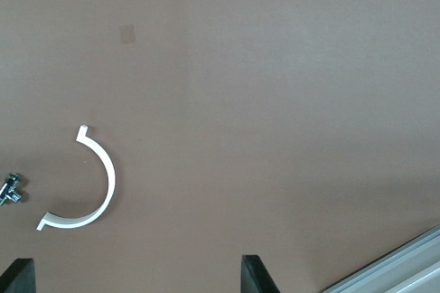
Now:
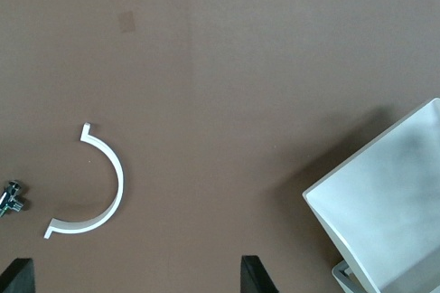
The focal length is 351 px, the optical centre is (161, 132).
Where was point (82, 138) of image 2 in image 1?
[78, 139]
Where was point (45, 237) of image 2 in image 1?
[38, 229]
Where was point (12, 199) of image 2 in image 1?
[11, 190]
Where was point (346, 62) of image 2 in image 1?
[342, 83]
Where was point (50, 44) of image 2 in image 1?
[56, 51]
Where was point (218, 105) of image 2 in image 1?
[210, 117]
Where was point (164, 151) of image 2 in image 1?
[156, 157]
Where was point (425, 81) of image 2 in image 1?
[427, 108]
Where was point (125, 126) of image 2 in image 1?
[119, 130]
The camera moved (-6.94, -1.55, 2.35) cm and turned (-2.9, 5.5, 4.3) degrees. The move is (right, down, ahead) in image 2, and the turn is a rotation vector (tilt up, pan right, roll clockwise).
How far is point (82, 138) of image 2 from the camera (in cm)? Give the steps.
In image 1: (78, 139)
Lens distortion: small
Corrected for the turn = (78, 139) rotated by (2.9, -5.5, -4.3) degrees = (42, 129)
Disparity in x = 42 - 82 = -40 px
Pixels from centre = 42 - 161 = -119 px
Depth = (focal length · move right - pixels from centre · move ahead) / disparity = (351 · (-6.94) - (-119) · 2.35) / (-40) = (-2435.94 - (-279.65)) / (-40) = -2156.29 / (-40) = 53.9 cm
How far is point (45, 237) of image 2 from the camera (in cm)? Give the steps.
In image 1: (38, 229)
Lens distortion: small
Corrected for the turn = (38, 229) rotated by (2.9, -5.5, -4.3) degrees = (8, 224)
Disparity in x = 8 - 45 = -37 px
Pixels from centre = 8 - 161 = -153 px
Depth = (focal length · move right - pixels from centre · move ahead) / disparity = (351 · (-6.94) - (-153) · 2.35) / (-37) = (-2435.94 - (-359.55)) / (-37) = -2076.39 / (-37) = 56.1 cm
